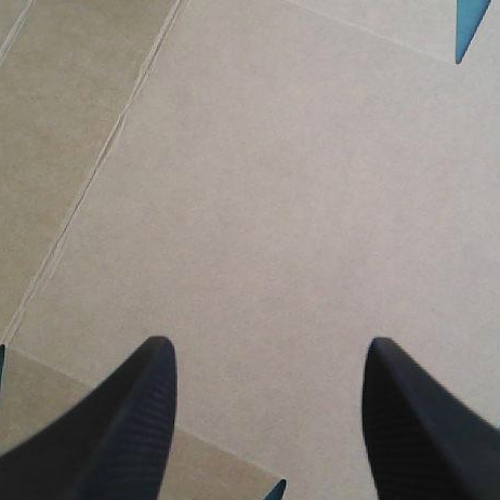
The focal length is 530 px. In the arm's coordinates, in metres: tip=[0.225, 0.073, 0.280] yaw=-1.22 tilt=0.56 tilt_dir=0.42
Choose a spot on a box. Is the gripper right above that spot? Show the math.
Box: at (295, 184)
Spot straight below the gripper: (276, 353)
Error right in the image ≈ 0.012 m
Error up in the image ≈ 0.104 m
Image right, in the arm's axes = (cos(yaw), sin(yaw)) = (cos(-1.22), sin(-1.22)) = (0.344, -0.939)
Image up, in the arm's axes = (-sin(yaw), cos(yaw)) = (0.939, 0.344)
Move = error right × image right + error up × image up = 0.012 × (0.344, -0.939) + 0.104 × (0.939, 0.344) = (0.102, 0.025) m
New position = tip + move = (0.225, 0.073) + (0.102, 0.025) = (0.327, 0.098) m
Distance to move = √(0.102² + 0.025²) = 0.105 m
Lined up (within 0.02 m)? 0.105 ≥ 0.02, so no
